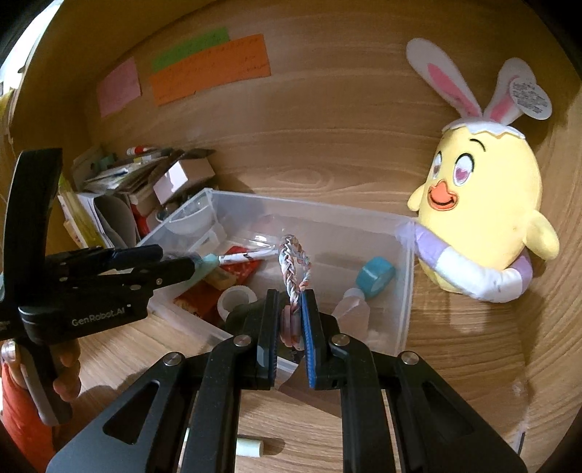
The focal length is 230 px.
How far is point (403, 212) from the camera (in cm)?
29.5
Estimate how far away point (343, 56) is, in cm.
19.0
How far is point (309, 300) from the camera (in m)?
0.10
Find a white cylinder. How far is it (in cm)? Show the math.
Pixel: (235, 296)
Edge pixels: (217, 310), (250, 289)
Size in pixels = √((250 - 217)² + (310 - 289)²) = 39 px
Real size ≈ 3.7 cm
Depth = focal length × real size / size in pixels = 230 × 3.7 / 39 = 21.8 cm
